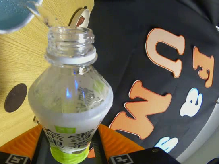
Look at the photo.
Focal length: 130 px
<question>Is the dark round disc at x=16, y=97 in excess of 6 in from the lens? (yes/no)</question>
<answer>yes</answer>
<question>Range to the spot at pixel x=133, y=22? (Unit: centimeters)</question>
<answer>Around 78.0 cm.</answer>
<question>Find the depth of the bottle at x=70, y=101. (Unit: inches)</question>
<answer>About 3.1 in from the camera.</answer>
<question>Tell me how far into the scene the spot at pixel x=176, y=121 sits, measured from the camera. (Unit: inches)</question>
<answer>31.3 in or so.</answer>
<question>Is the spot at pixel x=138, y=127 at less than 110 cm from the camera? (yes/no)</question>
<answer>yes</answer>
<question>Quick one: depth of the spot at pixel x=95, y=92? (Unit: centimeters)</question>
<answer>8.7 cm from the camera.</answer>
